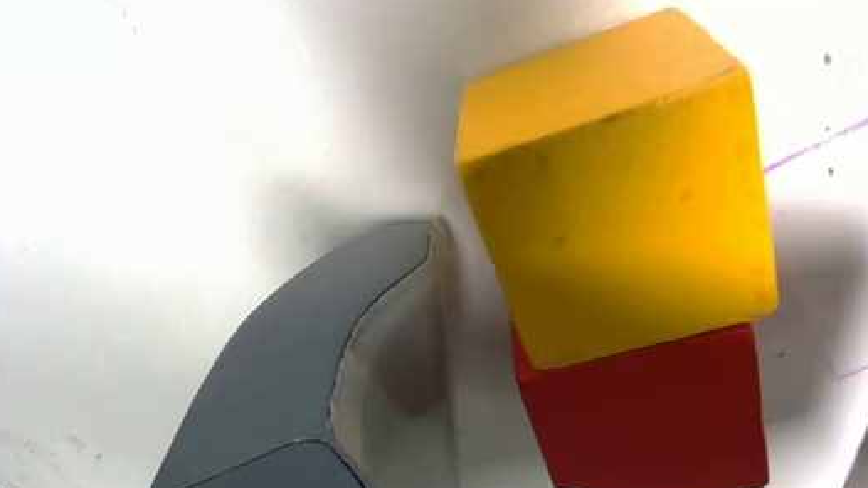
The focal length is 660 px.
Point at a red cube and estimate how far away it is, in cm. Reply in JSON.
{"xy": [645, 408], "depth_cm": 11.4}
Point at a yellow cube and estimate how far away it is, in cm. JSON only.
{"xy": [616, 190], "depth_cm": 9.3}
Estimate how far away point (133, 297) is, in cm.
15.8
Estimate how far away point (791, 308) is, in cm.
14.8
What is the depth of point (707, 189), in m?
0.092
